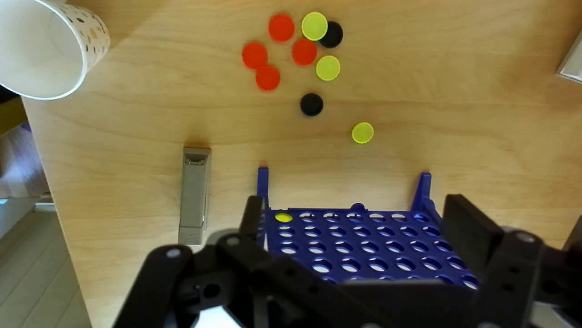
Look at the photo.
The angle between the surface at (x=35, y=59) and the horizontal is 88°.
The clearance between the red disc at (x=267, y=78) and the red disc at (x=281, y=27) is 1.2 inches.
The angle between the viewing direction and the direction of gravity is 29°.
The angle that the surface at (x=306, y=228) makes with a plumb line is 1°.
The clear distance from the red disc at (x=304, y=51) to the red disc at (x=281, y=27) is 0.4 inches.
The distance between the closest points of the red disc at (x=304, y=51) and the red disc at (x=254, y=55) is 1.3 inches.
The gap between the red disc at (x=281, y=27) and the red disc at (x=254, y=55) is 0.6 inches.
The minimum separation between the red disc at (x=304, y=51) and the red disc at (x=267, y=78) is 1.0 inches.
